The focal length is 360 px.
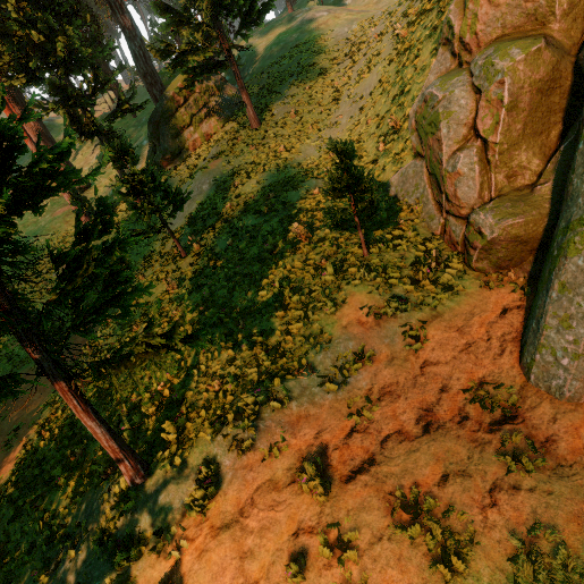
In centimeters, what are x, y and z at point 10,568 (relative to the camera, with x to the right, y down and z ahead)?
(-774, 757, 1093)

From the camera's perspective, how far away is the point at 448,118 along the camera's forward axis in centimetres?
977

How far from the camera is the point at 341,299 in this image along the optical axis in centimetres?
1043

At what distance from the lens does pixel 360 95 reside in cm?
2078

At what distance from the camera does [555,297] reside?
6.92 metres

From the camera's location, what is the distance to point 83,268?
7.07 m

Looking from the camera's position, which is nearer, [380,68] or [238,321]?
[238,321]

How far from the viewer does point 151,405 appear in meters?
11.4

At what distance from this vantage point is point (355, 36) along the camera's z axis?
28838mm

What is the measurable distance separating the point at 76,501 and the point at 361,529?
27.0ft

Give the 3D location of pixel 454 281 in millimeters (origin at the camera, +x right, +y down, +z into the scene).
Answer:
(4522, -318, 9932)

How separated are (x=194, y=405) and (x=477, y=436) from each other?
732 centimetres

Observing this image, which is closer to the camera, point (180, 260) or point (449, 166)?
point (449, 166)

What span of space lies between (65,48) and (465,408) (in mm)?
30156

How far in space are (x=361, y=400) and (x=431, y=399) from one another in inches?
63.7

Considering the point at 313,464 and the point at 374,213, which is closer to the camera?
the point at 313,464

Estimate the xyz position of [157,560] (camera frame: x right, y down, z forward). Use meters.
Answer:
(-2.96, 5.88, 8.59)

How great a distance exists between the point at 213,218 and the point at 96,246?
13.7m

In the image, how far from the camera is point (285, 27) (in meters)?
36.7

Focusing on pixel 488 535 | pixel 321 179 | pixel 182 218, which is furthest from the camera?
pixel 182 218

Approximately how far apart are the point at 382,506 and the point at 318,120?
73.0 ft

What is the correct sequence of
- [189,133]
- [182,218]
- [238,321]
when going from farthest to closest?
[189,133]
[182,218]
[238,321]

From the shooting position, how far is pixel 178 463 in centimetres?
921
